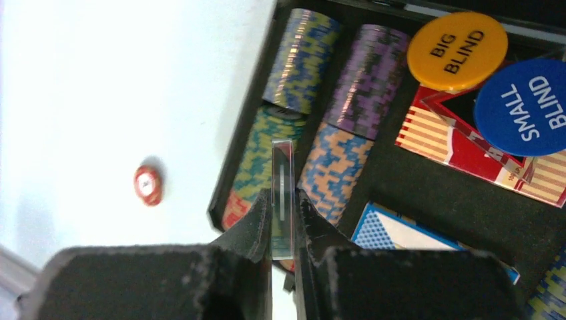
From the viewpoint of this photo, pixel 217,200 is 25.2 centimetres away.
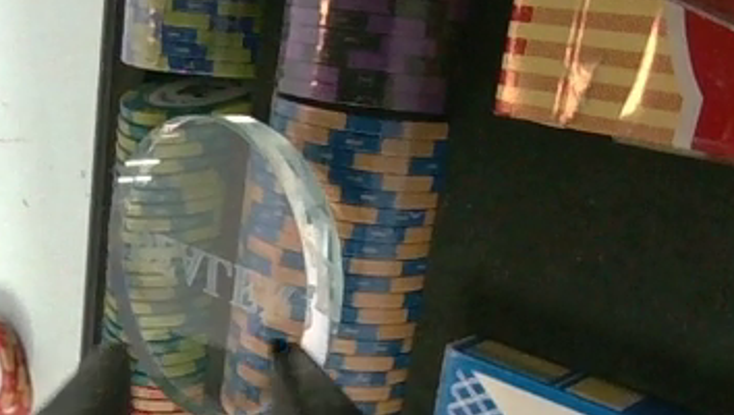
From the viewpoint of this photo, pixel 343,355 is 17.6 centimetres away.
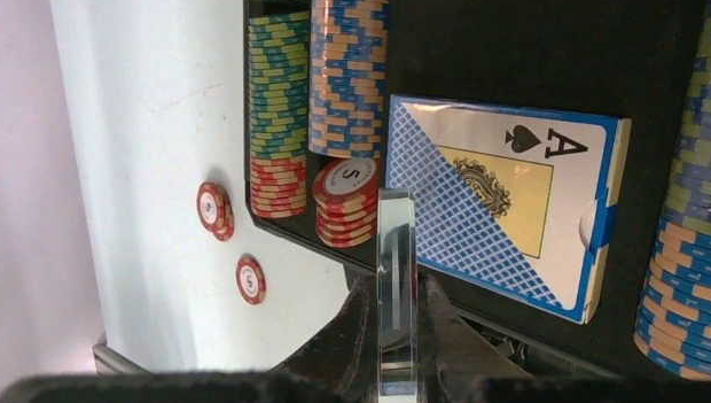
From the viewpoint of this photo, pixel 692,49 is 12.7 centimetres away.
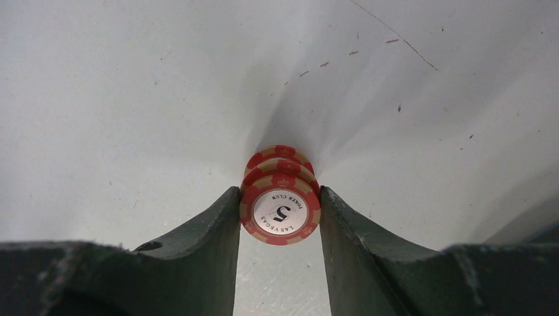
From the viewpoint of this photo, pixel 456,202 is 16.9 centimetres away.
